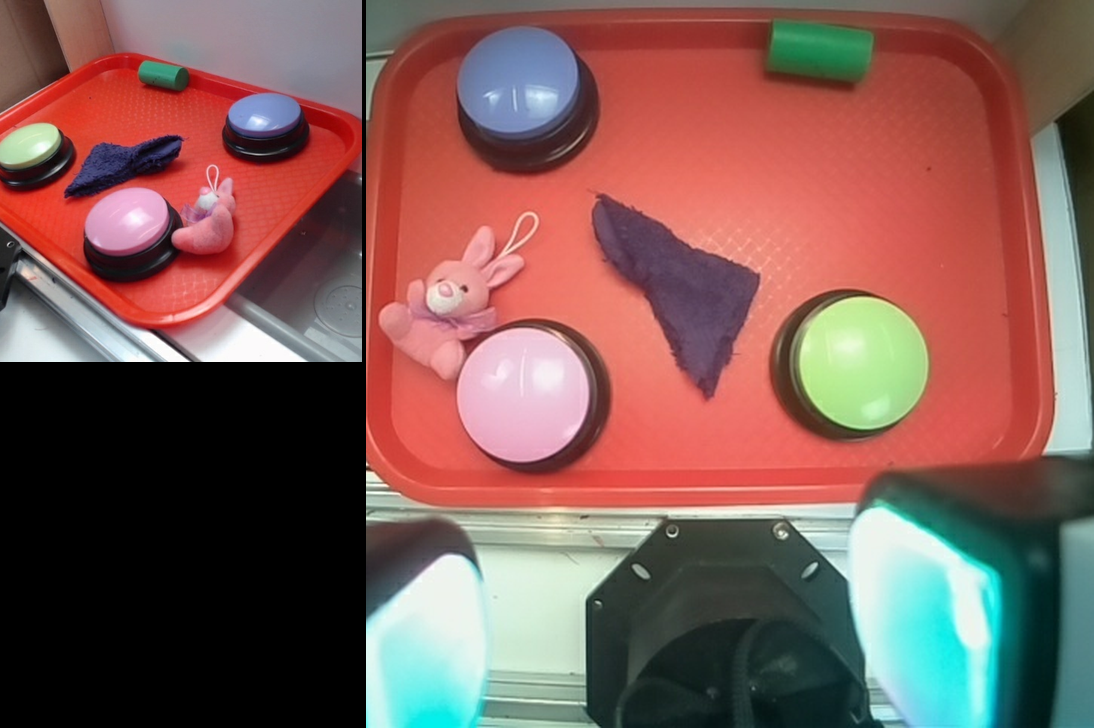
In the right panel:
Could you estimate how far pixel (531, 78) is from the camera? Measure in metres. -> 0.268 m
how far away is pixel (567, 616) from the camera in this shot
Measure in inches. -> 10.8 in
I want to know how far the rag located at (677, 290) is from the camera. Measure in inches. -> 11.4 in
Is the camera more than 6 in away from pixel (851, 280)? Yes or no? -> yes
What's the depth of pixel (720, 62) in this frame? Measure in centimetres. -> 31.6 cm
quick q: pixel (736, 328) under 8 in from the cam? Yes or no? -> no
